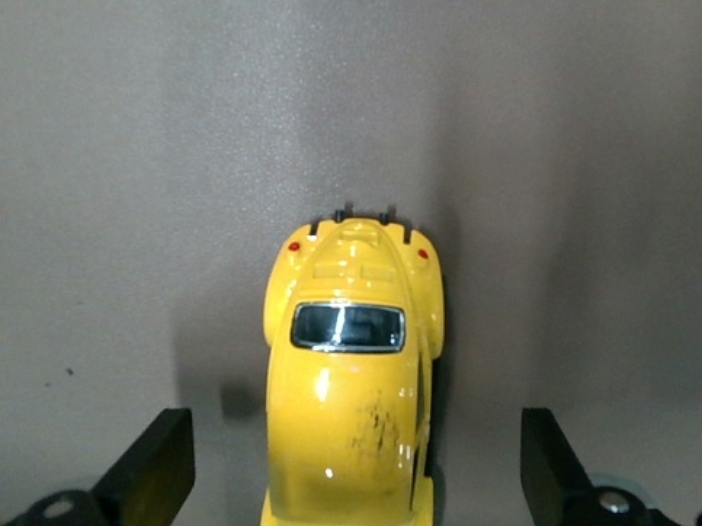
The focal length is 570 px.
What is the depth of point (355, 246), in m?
0.138
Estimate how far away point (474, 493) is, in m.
0.165
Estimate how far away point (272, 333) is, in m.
0.139
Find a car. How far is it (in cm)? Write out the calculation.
Location: (355, 291)
Edge pixels: (268, 379), (431, 381)
Apparent size = √((431 - 268)² + (381 - 379)²) = 163 px
Physical size ≈ 3.9 cm
Distance from the camera = focal length × physical size / apparent size = 570 × 3.9 / 163 = 13.6 cm
